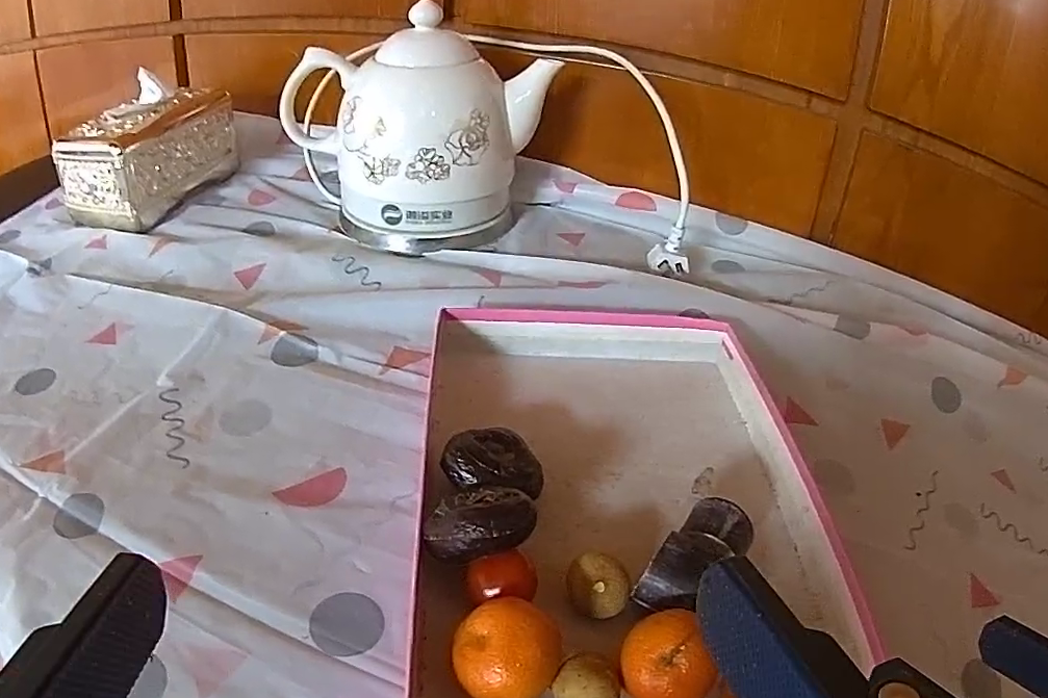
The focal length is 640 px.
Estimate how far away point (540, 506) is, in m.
0.295
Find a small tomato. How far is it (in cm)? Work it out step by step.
Position in the image: (501, 574)
Edge pixels: (464, 580), (536, 575)
Size in pixels = sqrt((536 - 464)^2 + (580 - 575)^2) = 72 px
Actual size: about 2.8 cm
Distance = focal length * actual size / size in pixels = 640 * 2.8 / 72 = 24.9 cm
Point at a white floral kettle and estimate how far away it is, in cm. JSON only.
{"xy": [420, 139], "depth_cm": 45.4}
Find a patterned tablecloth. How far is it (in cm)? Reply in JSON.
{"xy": [124, 394], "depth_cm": 36.3}
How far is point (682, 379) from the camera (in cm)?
37.2
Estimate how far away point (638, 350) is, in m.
0.385
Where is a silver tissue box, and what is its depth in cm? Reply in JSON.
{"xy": [145, 157], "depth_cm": 52.4}
